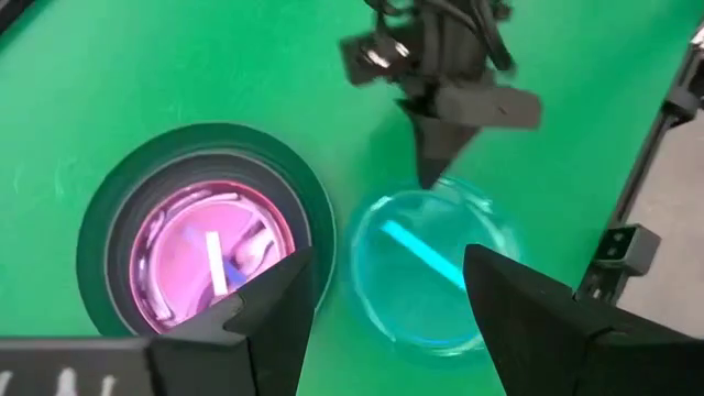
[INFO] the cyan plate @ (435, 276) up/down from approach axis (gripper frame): Down by 13.8 cm.
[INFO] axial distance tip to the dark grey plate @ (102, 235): 21.2 cm.
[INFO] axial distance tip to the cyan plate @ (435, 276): 21.6 cm.
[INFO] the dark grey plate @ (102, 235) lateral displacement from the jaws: Left by 25.5 cm.
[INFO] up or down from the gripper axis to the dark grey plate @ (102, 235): Down.
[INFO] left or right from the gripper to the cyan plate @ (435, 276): Right.
